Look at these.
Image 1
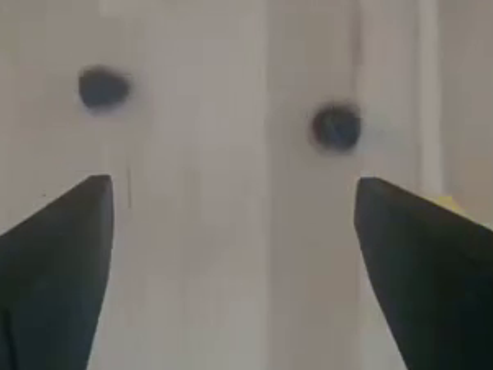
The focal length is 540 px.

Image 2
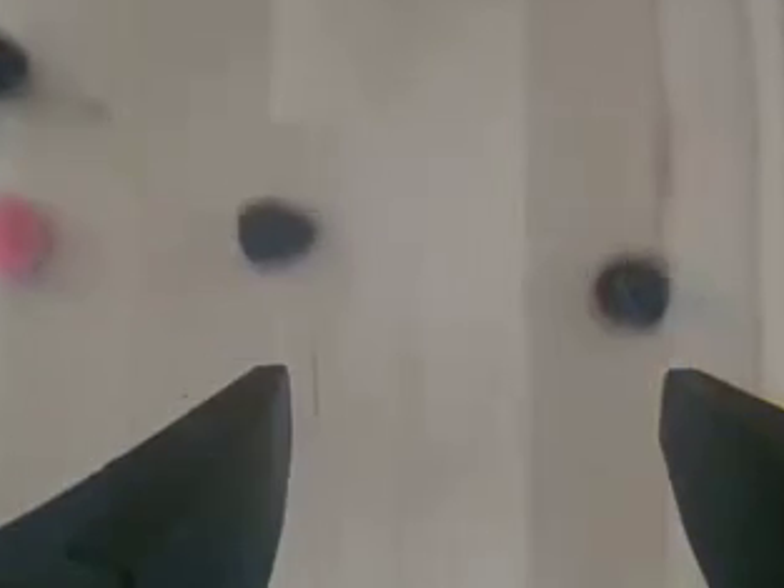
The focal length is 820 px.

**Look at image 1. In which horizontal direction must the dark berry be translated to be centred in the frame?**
Left

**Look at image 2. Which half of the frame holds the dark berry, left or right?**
Right

